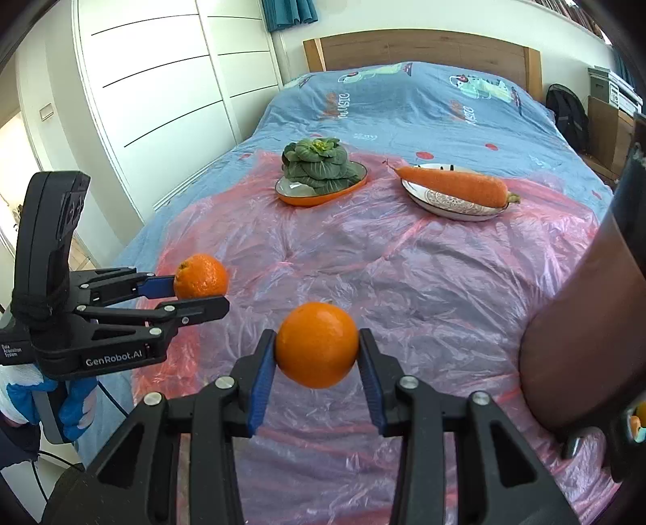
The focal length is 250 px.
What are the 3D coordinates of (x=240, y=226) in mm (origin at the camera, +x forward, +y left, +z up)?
(378, 119, 71)

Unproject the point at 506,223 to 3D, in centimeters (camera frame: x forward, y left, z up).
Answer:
(26.6, -26.7, 6.7)

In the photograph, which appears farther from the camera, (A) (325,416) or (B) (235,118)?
(B) (235,118)

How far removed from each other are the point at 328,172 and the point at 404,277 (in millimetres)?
233

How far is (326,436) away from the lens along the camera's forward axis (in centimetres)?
16.2

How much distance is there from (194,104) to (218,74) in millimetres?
258

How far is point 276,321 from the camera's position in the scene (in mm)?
248

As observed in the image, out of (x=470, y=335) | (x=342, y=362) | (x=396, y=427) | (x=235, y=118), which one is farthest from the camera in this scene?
(x=235, y=118)

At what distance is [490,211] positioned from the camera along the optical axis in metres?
0.29

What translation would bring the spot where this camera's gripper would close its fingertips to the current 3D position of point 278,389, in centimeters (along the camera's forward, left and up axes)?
(6.9, 3.3, -6.6)

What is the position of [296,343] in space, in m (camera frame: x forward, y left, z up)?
(0.099, 0.008, -0.030)

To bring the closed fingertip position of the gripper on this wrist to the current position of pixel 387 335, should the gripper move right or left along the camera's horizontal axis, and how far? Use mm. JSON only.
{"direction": "right", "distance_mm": 64}

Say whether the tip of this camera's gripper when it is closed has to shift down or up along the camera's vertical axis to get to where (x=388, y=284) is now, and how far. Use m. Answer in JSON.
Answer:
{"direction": "up", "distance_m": 0.023}

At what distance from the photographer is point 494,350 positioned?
0.17 meters

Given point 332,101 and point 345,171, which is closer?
point 345,171

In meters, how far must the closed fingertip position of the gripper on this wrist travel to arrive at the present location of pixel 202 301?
0.08

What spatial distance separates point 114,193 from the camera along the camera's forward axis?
30.33 inches

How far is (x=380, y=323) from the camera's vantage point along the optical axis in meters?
0.22

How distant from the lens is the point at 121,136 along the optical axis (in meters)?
0.62

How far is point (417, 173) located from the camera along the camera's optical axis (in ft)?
1.15

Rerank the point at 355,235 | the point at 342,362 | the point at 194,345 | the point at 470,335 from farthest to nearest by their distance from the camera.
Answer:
1. the point at 355,235
2. the point at 194,345
3. the point at 470,335
4. the point at 342,362

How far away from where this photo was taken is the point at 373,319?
22.7cm

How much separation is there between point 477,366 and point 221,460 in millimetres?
207

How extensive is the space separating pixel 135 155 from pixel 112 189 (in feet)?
0.63

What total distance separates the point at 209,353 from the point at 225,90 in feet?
4.50

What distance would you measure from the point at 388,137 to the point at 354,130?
144 mm
